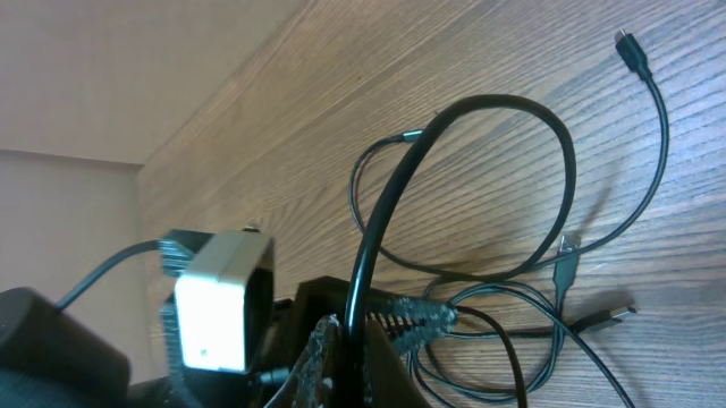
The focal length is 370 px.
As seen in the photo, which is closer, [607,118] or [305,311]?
[305,311]

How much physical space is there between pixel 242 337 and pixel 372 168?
305 millimetres

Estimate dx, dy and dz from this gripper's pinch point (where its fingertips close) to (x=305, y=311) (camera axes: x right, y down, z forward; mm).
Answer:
(-28, 23, 100)

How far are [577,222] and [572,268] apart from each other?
3.6 cm

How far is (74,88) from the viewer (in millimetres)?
584

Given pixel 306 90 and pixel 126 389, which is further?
pixel 306 90

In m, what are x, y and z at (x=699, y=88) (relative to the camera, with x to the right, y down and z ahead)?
(0.221, -0.074, 0.238)

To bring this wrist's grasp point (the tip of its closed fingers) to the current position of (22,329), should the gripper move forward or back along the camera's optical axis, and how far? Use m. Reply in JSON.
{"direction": "forward", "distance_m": 0.045}

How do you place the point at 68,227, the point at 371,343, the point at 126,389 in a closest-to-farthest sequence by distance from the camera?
the point at 371,343, the point at 126,389, the point at 68,227

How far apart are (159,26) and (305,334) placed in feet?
1.639

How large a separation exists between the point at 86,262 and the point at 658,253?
1.012 meters

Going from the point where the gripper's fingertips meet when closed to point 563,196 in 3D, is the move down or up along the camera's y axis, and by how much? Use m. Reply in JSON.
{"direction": "up", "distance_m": 0.039}

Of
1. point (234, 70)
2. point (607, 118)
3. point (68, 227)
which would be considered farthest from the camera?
point (68, 227)

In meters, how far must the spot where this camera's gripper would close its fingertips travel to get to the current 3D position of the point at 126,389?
0.145

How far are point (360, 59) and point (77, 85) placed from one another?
47.0 cm

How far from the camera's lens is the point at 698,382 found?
237mm

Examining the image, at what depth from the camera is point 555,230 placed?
0.291 metres

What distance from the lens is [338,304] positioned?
0.661 feet

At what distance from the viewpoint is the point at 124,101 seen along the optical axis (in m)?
0.637

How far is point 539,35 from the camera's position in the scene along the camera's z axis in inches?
11.87

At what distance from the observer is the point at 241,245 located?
14.2cm

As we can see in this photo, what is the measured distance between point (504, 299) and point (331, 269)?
0.214 meters

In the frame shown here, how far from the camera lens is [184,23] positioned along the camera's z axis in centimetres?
49.6

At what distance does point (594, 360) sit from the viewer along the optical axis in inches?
10.69

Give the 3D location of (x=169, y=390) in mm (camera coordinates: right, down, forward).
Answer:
(-93, 93, 179)

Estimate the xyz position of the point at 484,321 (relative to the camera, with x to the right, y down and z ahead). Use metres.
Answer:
(0.112, 0.107, 0.330)

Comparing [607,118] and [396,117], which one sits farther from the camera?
[396,117]
